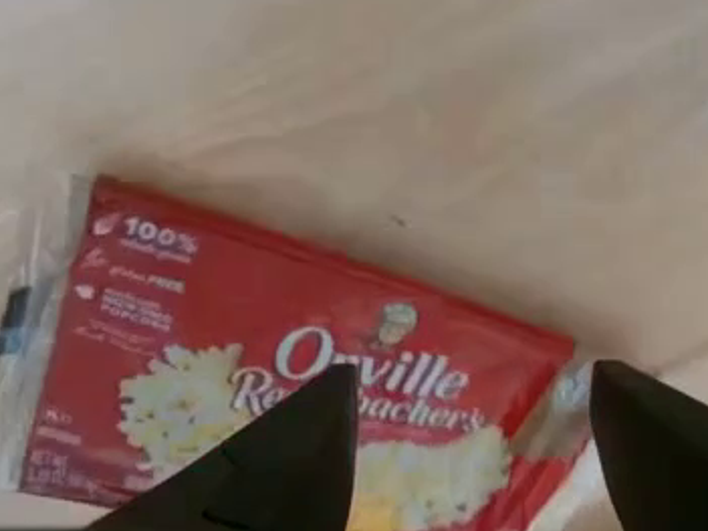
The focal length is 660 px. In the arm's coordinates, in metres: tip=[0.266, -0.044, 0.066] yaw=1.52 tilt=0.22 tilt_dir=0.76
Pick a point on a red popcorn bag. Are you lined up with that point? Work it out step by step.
Red popcorn bag: at (234, 317)
Going straight down, the gripper lands at: (412, 221)
Offset right in the picture ≈ -0.046 m
Offset up in the picture ≈ -0.017 m
Picture right, in the arm's axes = (cos(yaw), sin(yaw)) = (cos(1.52), sin(1.52)) = (0.051, 0.999)
Picture up, in the arm's axes = (-sin(yaw), cos(yaw)) = (-0.999, 0.051)
Move = offset right · picture right + offset up · picture up = -0.046 · (0.051, 0.999) + (-0.017) · (-0.999, 0.051) = (0.015, -0.047) m
New position = tip + move = (0.266, -0.044) + (0.015, -0.047) = (0.281, -0.091) m
Distance to move = √(0.015² + (-0.047)²) = 0.049 m
Lined up (within 0.02 m)? 0.049 ≥ 0.02, so no
